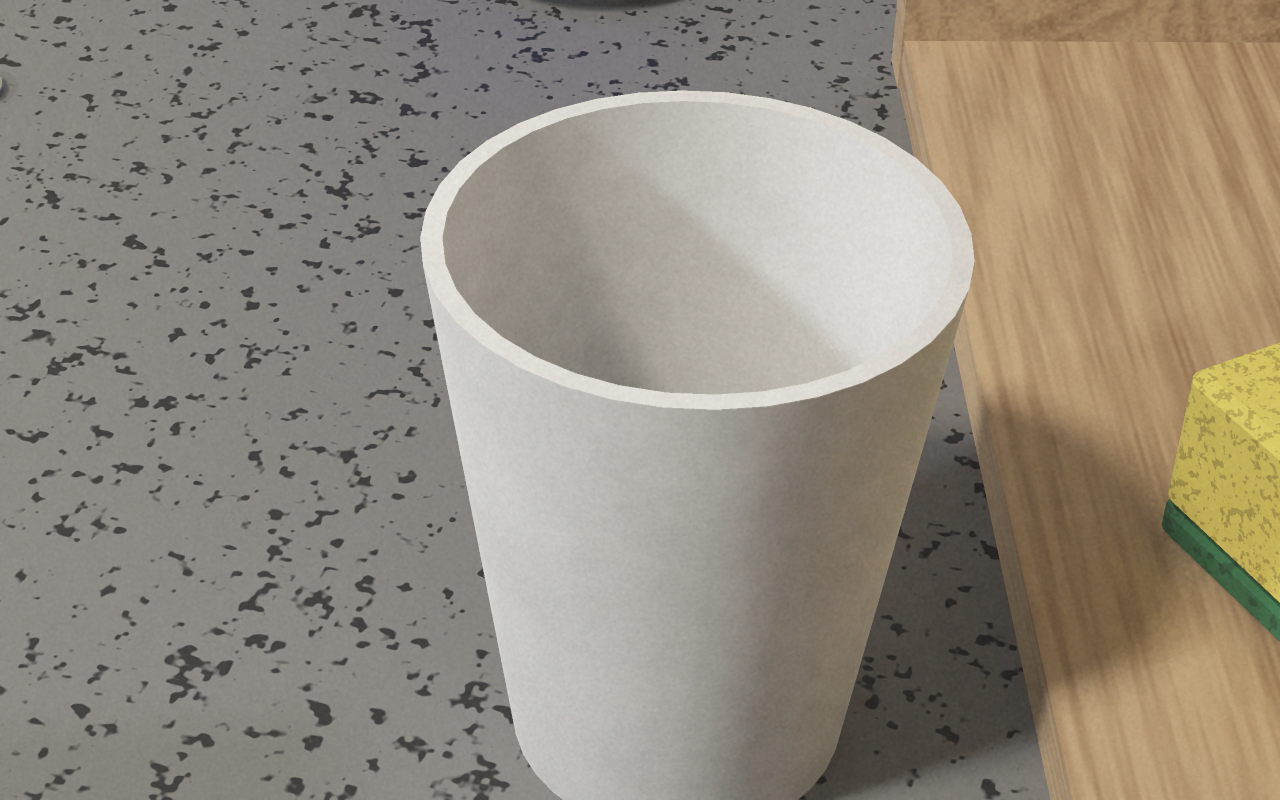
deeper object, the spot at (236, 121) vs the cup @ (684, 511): the spot at (236, 121)
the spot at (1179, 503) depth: 39.2 cm
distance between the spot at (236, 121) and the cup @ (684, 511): 24.4 cm
